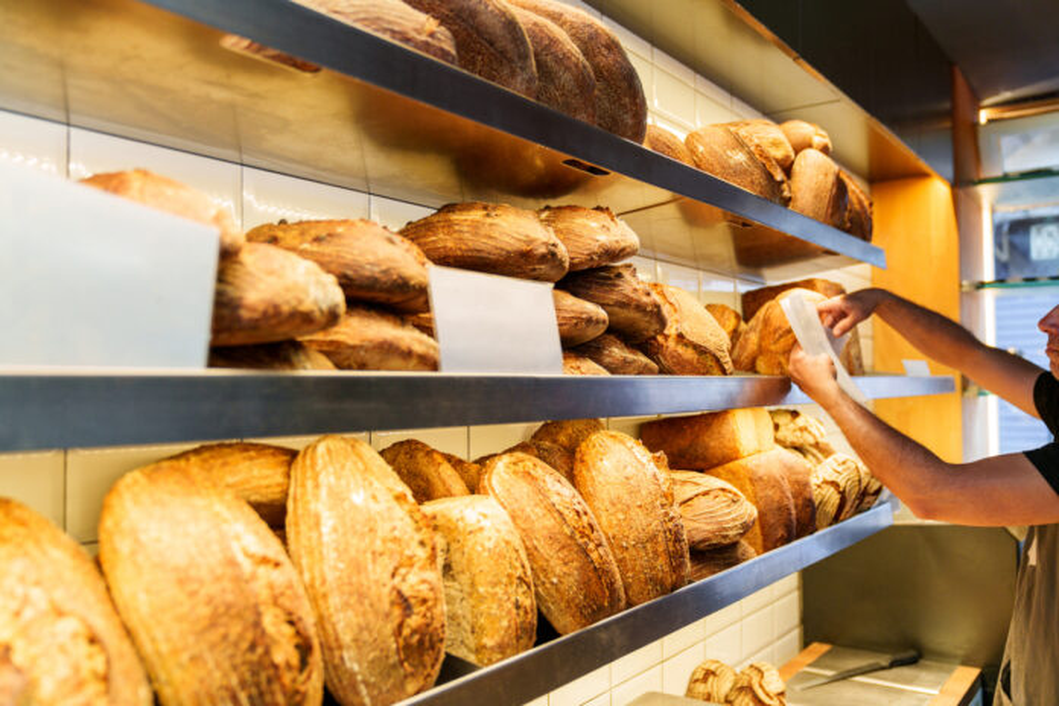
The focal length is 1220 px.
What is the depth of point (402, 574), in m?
1.68
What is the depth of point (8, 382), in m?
1.33
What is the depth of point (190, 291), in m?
1.48
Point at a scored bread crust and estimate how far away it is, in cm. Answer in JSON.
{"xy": [557, 542], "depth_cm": 199.2}
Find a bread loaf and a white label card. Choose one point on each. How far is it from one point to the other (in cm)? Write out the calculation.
Bread loaf: pixel (356, 259), depth ≈ 174.8 cm
White label card: pixel (493, 323), depth ≈ 187.1 cm
Difference in the image plane ≈ 21.1 cm
Depth difference = 187.1 - 174.8 = 12.3 cm
Total distance = √(difference in the image plane² + depth difference²) = √(21.1² + 12.3²) = 24.4 cm
